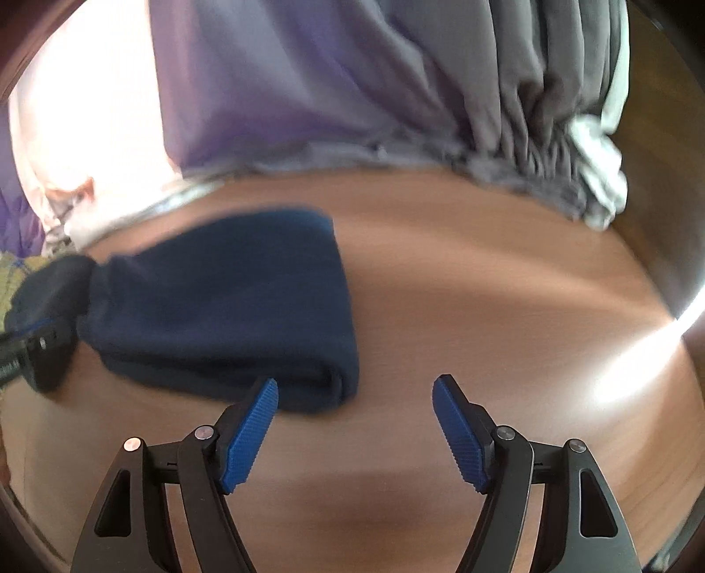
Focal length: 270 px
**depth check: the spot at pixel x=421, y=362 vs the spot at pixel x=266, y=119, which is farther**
the spot at pixel x=266, y=119

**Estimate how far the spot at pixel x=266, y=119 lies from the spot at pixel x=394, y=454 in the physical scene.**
about 17.4 in

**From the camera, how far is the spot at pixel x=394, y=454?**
about 6.1 in

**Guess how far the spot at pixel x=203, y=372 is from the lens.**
about 6.8 in

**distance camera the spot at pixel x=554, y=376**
about 6.9 in

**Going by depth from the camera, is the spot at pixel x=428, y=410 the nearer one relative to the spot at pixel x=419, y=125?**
yes

